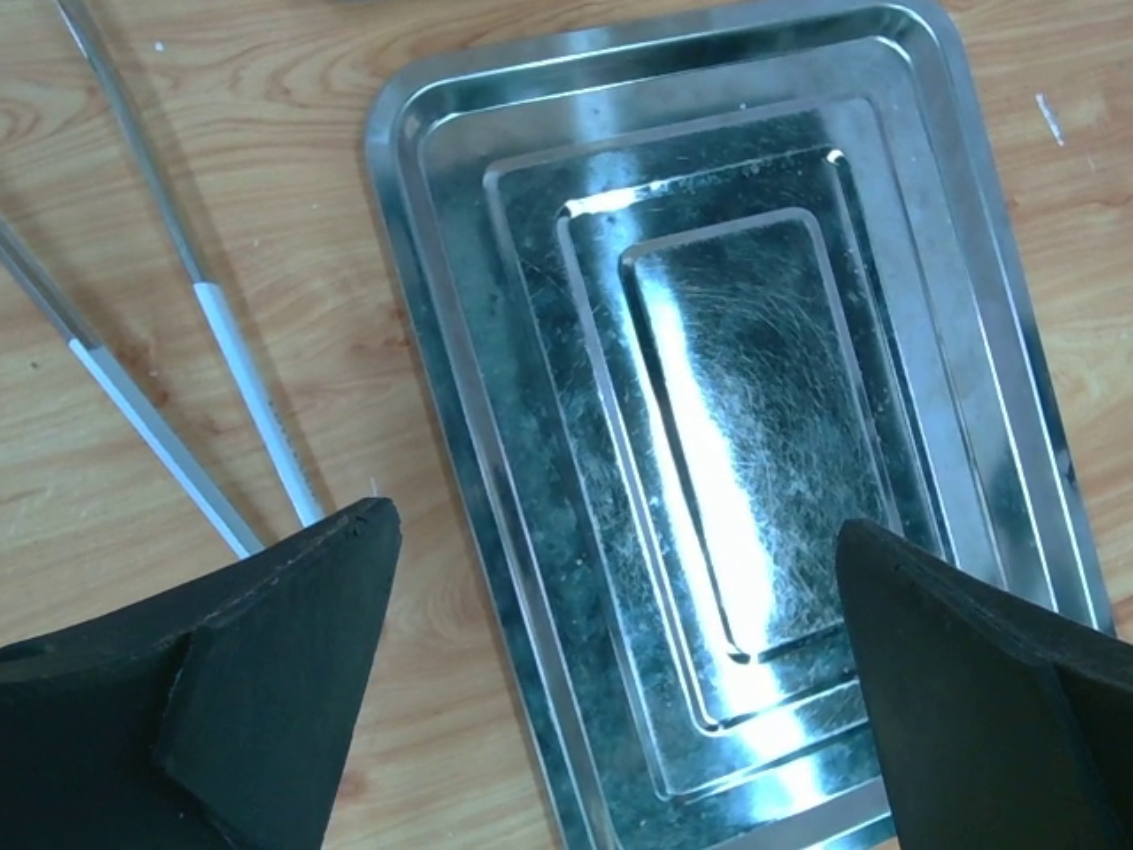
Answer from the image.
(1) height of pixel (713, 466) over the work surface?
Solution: about 0.0 centimeters
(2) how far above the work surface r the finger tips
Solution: about 15.3 centimeters
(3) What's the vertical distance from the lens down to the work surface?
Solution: about 30.0 centimeters
